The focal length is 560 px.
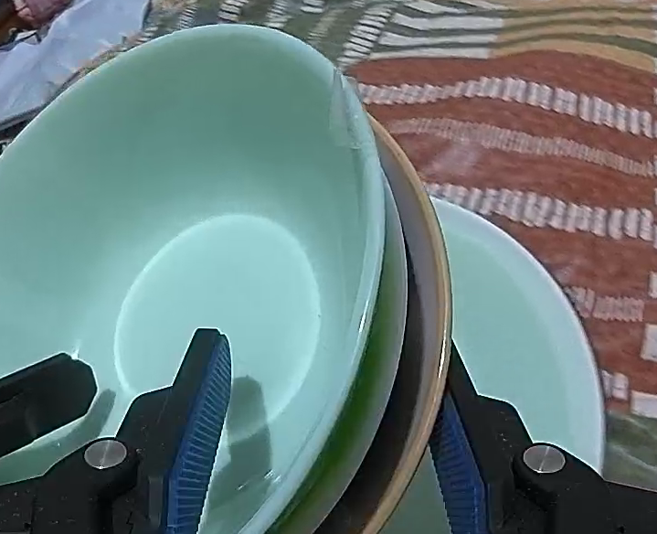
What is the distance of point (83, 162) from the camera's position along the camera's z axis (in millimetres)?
157

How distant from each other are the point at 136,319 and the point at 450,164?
0.155 metres

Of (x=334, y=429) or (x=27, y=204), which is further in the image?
(x=27, y=204)

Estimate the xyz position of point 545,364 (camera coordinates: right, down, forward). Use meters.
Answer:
(0.066, 0.030, 0.162)

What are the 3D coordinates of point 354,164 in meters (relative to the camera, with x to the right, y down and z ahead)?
(0.005, -0.020, 0.109)

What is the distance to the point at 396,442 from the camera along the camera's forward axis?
0.315ft

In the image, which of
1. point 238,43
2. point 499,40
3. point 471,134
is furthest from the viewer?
point 499,40

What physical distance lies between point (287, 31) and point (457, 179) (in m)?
0.196

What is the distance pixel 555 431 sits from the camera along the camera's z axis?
0.150 meters

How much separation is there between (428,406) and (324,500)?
0.024 m

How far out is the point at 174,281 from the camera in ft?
0.529

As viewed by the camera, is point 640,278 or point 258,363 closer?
point 258,363

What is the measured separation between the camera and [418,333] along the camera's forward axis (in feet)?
0.335

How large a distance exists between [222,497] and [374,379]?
0.056 meters

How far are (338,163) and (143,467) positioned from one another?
73 mm

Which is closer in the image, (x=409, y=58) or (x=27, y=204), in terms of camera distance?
(x=27, y=204)

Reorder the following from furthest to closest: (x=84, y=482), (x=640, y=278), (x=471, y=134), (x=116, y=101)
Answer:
(x=471, y=134), (x=640, y=278), (x=116, y=101), (x=84, y=482)

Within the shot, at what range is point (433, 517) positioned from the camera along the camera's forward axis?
162 millimetres

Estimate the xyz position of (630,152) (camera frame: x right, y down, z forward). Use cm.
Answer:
(14.1, -5.0, 23.2)

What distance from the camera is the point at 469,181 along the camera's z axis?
0.789 feet

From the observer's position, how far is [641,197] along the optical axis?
21.6 centimetres

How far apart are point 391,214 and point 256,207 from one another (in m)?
0.062

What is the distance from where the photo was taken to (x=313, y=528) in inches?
3.50
